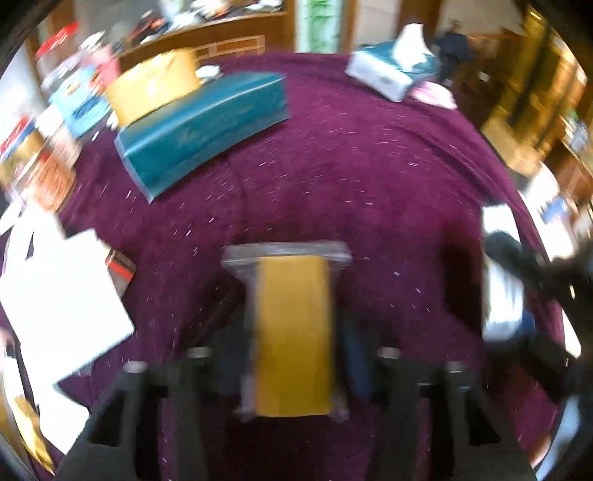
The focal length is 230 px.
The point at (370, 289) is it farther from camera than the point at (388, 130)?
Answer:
no
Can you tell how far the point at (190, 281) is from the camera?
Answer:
~13.3 cm
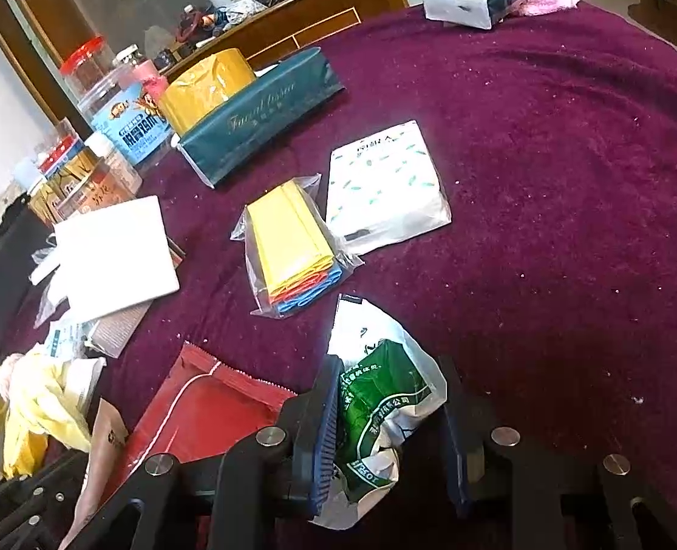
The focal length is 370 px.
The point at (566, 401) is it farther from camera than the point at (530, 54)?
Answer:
no
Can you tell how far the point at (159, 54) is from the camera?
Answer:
~119.0 cm
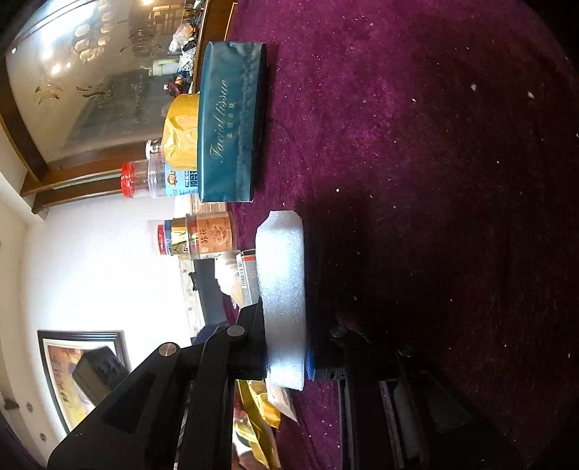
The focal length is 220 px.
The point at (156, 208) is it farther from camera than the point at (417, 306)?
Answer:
yes
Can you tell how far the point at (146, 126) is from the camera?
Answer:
~113.2 cm
